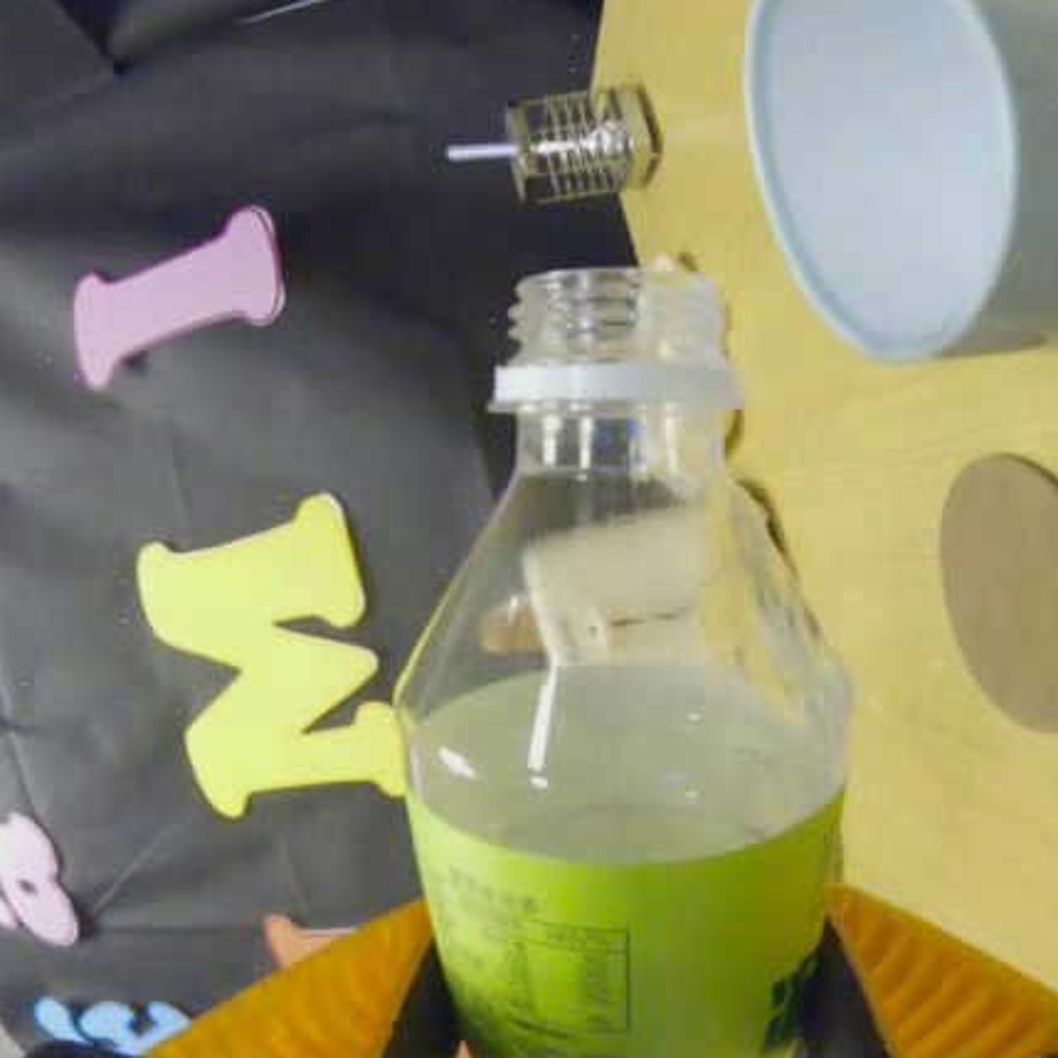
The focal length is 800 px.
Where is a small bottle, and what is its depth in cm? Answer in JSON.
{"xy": [625, 686], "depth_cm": 8.9}
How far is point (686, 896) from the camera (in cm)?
8.5
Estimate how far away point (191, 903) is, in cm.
86.5
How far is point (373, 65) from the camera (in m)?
0.709
